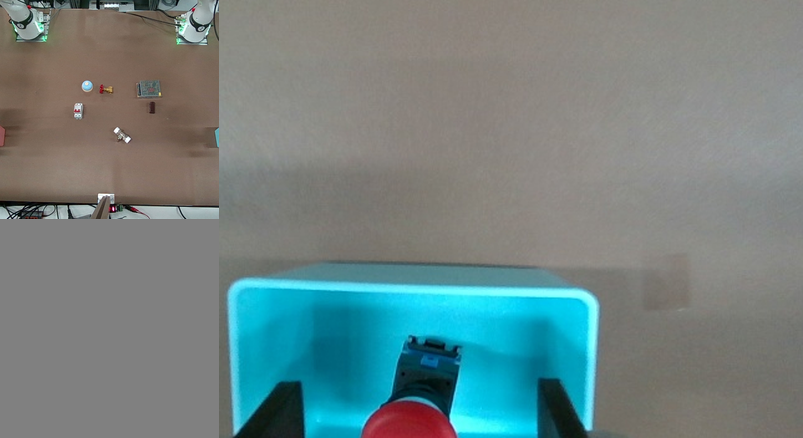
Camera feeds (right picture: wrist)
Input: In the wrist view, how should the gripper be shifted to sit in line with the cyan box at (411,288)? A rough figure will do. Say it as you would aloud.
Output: left seven millimetres, then up twenty-eight millimetres
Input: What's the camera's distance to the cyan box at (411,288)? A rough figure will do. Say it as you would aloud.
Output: two hundred three millimetres
